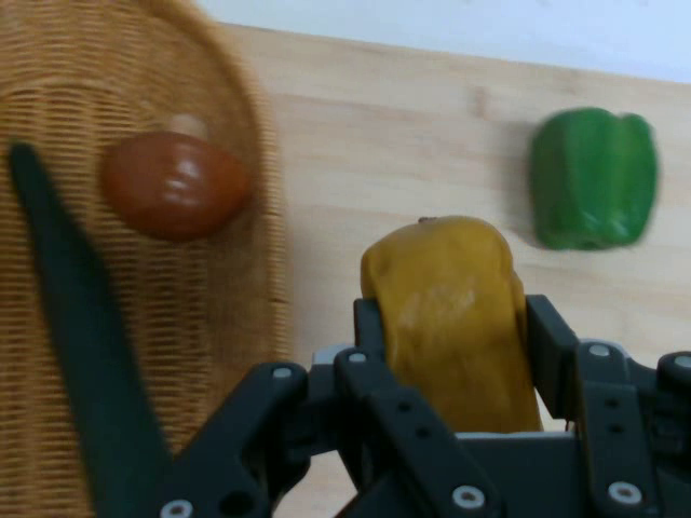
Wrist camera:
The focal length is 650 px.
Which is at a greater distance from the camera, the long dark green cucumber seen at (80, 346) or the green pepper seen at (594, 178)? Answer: the green pepper
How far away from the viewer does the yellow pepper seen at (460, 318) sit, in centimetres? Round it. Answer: 18 cm
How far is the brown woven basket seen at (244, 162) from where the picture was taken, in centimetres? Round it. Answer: 36 cm
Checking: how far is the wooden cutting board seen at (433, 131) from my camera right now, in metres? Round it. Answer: 0.43 m
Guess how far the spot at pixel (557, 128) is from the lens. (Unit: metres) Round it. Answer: 0.38 m
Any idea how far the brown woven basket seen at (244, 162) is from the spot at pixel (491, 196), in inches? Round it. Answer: 6 in
